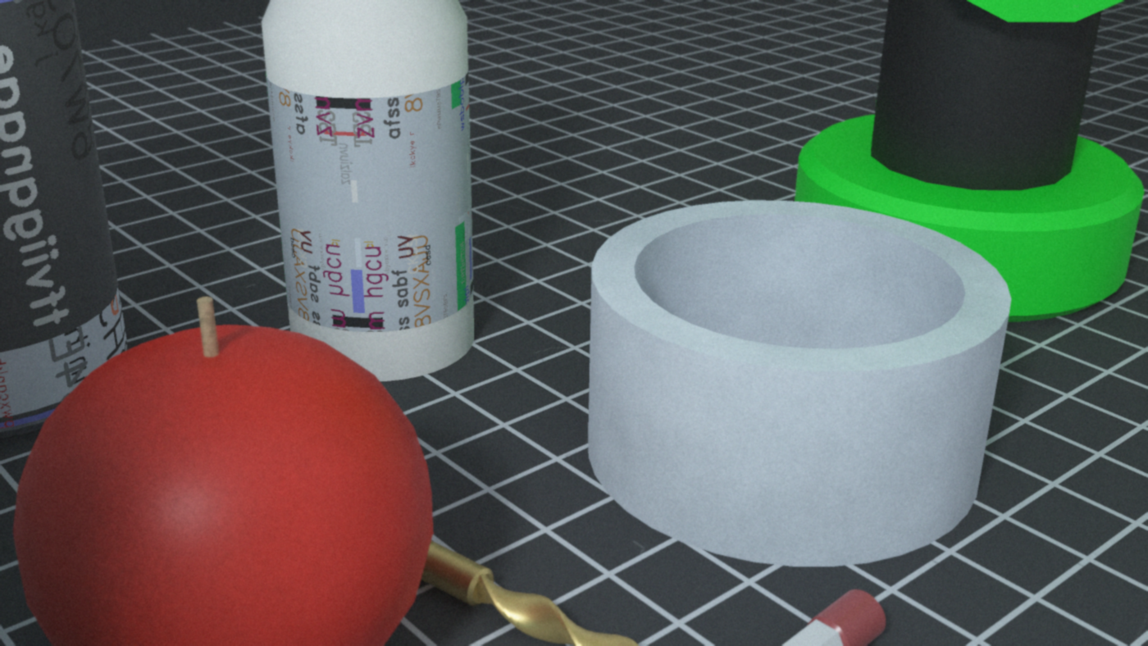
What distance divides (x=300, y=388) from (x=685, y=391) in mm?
88

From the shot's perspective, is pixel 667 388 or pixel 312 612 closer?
pixel 312 612

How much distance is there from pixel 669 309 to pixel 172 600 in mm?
168

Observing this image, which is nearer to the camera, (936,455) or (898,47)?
(936,455)

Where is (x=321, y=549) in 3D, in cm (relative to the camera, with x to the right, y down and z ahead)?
(-4.1, 3.6, 21.0)

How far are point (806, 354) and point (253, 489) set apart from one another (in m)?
0.12

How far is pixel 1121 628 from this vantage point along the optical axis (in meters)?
0.27

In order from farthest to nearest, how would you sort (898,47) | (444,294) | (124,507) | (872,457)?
(898,47)
(444,294)
(872,457)
(124,507)

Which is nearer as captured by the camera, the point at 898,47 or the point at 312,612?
the point at 312,612

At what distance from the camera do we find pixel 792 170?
0.51 m

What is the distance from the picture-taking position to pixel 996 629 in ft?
0.87

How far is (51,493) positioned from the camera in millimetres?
211

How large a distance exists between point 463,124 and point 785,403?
0.412ft

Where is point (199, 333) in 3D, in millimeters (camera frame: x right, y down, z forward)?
(-67, 2, 233)

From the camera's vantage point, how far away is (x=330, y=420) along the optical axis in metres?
0.22

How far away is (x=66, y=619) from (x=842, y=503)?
0.504 ft

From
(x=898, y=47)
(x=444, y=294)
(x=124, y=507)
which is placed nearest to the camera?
(x=124, y=507)

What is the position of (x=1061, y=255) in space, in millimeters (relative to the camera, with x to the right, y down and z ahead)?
(142, -20, 382)

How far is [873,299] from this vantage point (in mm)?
338

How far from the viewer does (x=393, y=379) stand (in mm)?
355

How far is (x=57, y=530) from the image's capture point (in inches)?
8.20

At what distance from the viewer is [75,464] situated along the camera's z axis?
21.0 centimetres

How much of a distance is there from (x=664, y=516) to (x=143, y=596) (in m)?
0.12
